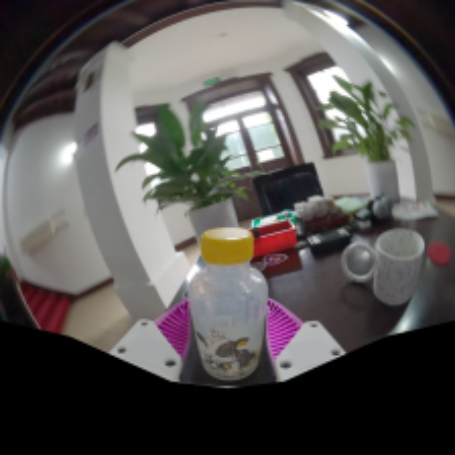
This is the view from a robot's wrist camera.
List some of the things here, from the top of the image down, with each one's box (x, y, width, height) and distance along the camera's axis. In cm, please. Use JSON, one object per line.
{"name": "green potted plant", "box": [116, 104, 144, 136], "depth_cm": 53.2}
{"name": "black office chair", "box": [254, 162, 69, 53], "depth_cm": 98.3}
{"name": "red box", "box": [250, 221, 47, 37], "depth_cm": 43.5}
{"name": "black rectangular device", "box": [307, 228, 44, 24], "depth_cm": 35.8}

